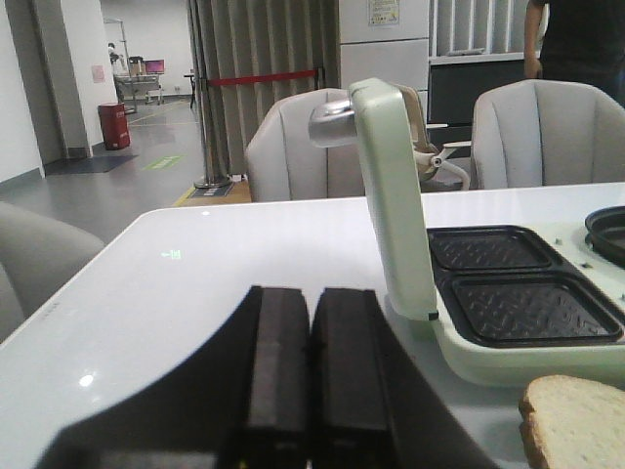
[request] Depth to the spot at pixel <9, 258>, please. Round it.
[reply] 70 cm.
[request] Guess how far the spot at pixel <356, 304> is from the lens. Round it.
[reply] 11 cm.
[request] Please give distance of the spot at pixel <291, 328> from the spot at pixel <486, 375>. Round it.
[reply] 31 cm.
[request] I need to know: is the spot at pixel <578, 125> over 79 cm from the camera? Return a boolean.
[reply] True
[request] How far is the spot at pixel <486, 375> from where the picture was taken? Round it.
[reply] 36 cm.
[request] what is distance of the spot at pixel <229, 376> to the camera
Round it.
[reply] 8 cm.
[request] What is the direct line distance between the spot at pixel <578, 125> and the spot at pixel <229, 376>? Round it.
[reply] 152 cm.
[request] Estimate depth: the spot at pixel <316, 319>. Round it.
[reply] 10 cm.
